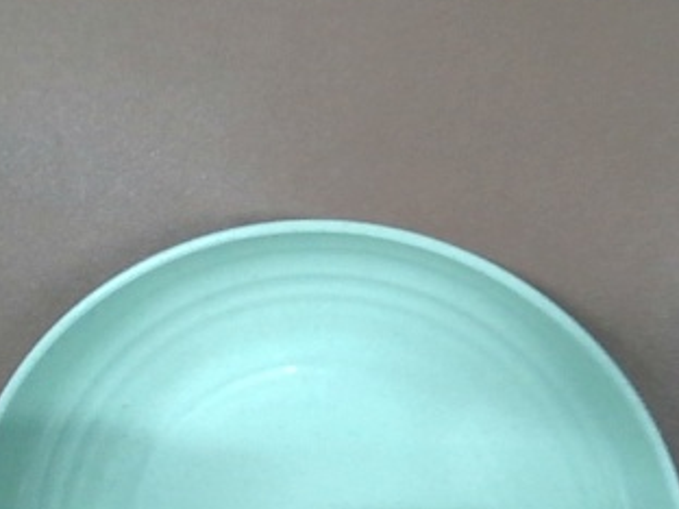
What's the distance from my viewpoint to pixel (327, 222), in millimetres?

221 mm

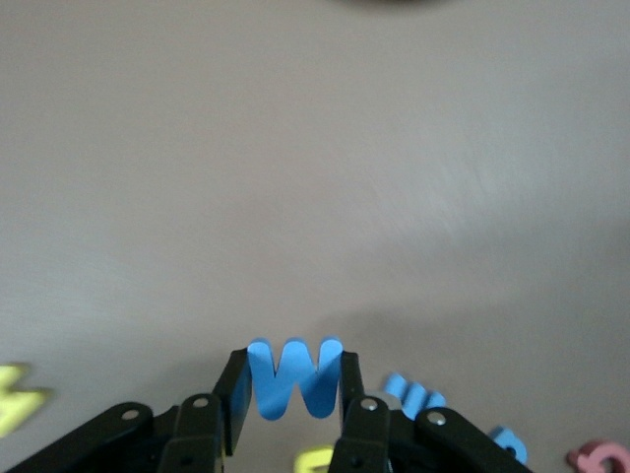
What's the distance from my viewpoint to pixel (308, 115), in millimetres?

248 mm

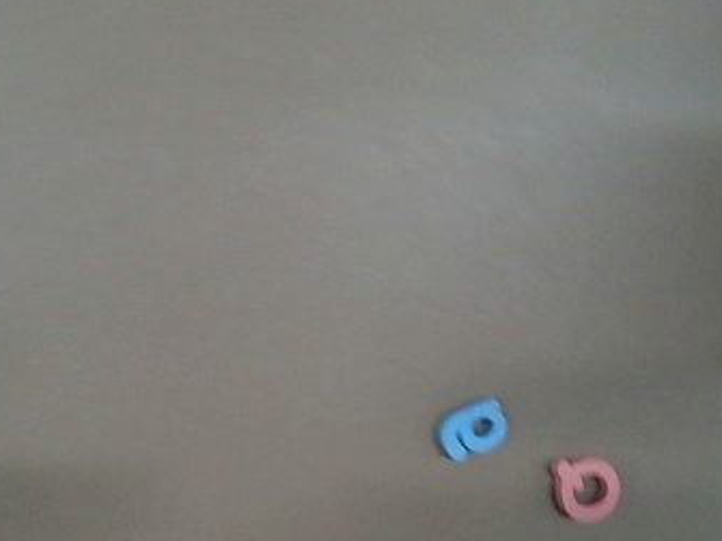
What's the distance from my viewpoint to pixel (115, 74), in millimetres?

380 mm

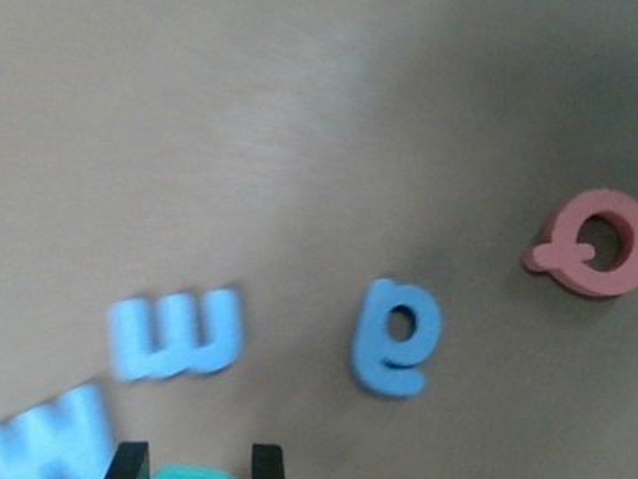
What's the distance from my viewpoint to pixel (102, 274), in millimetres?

197 mm

